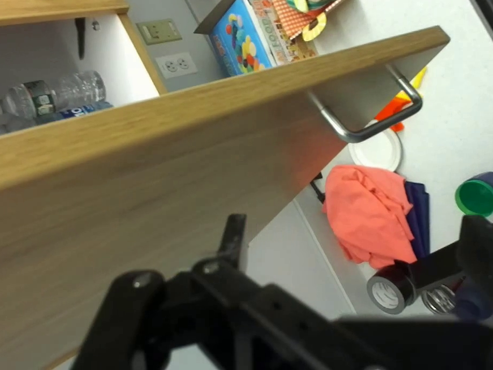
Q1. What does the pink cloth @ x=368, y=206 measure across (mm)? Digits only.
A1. 221

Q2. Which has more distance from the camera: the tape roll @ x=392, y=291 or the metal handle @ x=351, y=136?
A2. tape roll

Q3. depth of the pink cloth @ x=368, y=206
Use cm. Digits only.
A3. 105

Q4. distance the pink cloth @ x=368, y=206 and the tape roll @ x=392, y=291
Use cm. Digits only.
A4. 24

